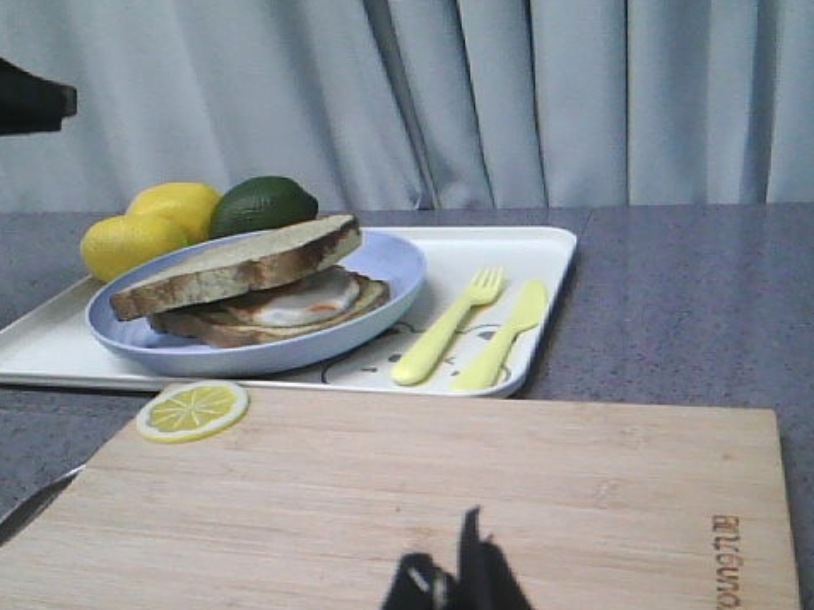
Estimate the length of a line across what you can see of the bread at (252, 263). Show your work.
Actual size ~ 16.5 cm
Opposite edges: (109, 301), (359, 236)
Size in the image = sqrt((359 - 109)**2 + (301 - 236)**2) = 258 px
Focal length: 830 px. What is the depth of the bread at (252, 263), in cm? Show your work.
Distance from the camera = focal length * actual size / size in the image = 830 * 16.5 / 258 = 53.1 cm
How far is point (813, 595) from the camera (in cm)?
30.9
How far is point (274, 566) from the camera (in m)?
0.333
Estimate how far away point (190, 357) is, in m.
0.482
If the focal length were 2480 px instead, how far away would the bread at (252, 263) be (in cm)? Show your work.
Distance from the camera = focal length * actual size / size in the image = 2480 * 16.5 / 258 = 158.6 cm
